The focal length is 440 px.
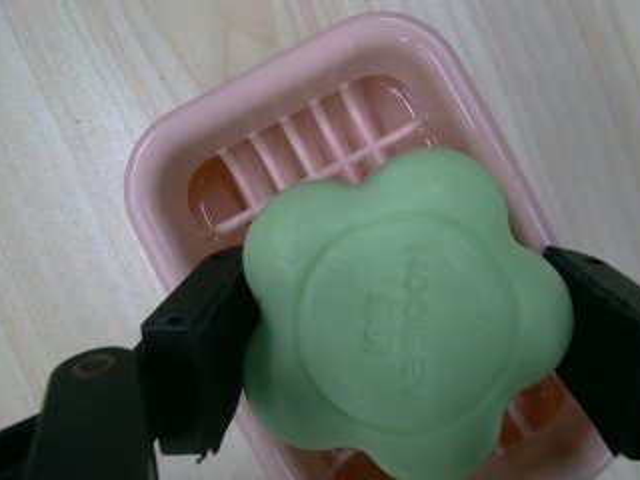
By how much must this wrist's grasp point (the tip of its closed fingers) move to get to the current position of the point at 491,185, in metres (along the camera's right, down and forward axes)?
(0.010, -0.015, -0.042)

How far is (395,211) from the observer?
0.066 metres

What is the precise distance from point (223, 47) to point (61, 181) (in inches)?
2.52

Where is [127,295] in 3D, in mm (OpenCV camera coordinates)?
(-58, 17, 137)

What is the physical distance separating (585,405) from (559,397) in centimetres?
3.5

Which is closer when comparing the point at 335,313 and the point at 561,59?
the point at 335,313

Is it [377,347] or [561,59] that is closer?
[377,347]

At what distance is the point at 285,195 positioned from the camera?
7.3 centimetres

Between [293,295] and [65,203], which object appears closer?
[293,295]

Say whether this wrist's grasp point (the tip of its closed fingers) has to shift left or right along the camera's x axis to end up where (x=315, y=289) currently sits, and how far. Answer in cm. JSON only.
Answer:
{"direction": "left", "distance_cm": 1.9}

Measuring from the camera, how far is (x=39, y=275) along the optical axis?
0.457 ft

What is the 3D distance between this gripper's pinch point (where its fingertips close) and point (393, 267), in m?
0.047

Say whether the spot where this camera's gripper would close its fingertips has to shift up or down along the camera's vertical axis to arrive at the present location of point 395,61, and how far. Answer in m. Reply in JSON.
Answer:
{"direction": "up", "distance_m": 0.048}

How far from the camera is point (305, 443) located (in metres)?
0.073

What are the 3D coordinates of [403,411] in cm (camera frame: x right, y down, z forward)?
(1.3, 2.6, 6.6)

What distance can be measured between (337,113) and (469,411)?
0.077 m

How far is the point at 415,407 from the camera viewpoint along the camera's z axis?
0.065 metres

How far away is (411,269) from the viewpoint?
0.064 meters

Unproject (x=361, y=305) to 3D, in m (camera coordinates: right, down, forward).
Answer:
(0.006, 0.010, 0.065)

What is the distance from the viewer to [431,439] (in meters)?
0.066

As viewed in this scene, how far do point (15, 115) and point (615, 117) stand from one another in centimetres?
18.3

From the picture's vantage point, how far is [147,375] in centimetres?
6.6

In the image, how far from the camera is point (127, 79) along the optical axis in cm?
13.6

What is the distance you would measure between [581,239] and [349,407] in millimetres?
100

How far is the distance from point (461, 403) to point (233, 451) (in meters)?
0.093
